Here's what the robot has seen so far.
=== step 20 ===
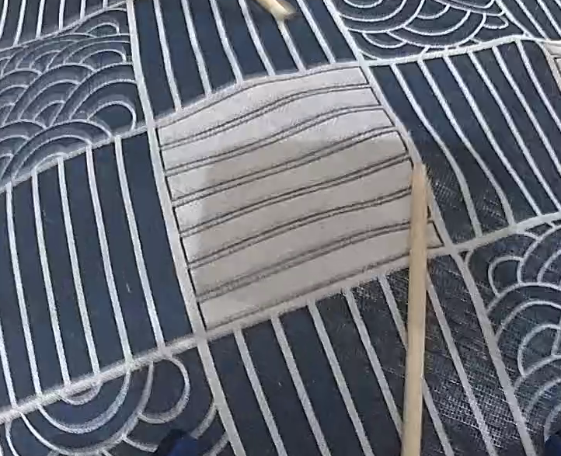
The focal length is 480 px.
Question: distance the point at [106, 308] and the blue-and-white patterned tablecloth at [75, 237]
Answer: 26mm.

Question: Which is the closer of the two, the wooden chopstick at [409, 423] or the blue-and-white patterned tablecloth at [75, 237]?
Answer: The wooden chopstick.

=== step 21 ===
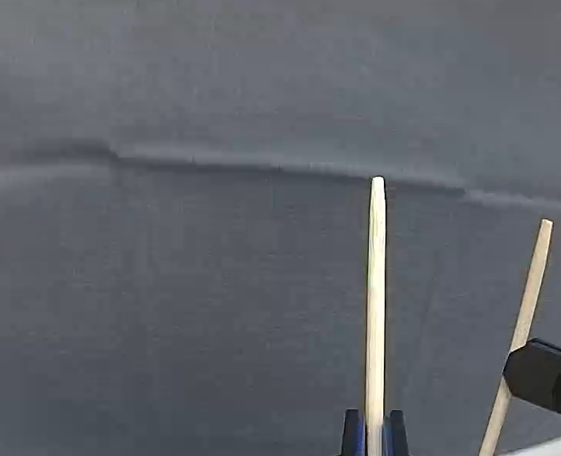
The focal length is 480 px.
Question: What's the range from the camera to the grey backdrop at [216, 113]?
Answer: 231mm.

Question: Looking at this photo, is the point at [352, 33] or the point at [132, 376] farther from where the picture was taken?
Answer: The point at [132, 376].

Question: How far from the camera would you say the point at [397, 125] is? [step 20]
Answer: 148mm.

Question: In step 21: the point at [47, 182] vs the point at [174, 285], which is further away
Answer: The point at [174, 285].

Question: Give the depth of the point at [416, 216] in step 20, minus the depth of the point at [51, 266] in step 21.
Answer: -102mm.

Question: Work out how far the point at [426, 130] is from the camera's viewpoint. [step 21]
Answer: 263mm.

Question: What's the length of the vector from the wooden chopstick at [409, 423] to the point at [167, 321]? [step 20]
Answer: 71mm.

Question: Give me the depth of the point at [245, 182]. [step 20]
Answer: 141mm.

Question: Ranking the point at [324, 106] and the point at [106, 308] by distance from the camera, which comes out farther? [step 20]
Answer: The point at [324, 106].

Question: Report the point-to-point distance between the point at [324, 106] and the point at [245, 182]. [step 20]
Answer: 36mm.

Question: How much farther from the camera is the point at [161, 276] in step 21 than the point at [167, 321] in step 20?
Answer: 131mm.

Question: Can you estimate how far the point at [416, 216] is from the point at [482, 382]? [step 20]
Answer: 51mm.

